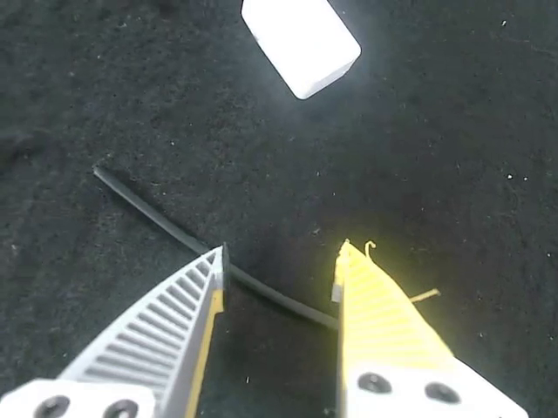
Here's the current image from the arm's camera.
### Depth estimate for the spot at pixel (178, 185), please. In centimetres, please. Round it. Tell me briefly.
About 15 centimeters.

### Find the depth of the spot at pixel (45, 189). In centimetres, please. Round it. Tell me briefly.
About 14 centimeters from the camera.

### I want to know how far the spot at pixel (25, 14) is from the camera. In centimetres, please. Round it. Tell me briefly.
The spot at pixel (25, 14) sits about 15 centimeters away.

